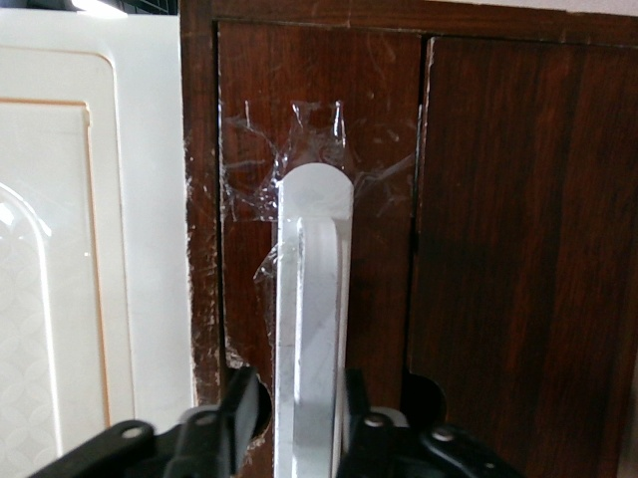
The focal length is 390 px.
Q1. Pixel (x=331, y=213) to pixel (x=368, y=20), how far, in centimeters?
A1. 7.5 centimeters

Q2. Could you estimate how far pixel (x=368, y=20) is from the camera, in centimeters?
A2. 14.7 centimeters

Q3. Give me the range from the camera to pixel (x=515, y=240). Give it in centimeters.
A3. 16.7 centimeters

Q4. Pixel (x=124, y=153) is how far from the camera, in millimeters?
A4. 158 millimeters

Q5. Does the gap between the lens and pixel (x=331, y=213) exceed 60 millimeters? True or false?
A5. true

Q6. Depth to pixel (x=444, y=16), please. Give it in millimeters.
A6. 148 millimeters

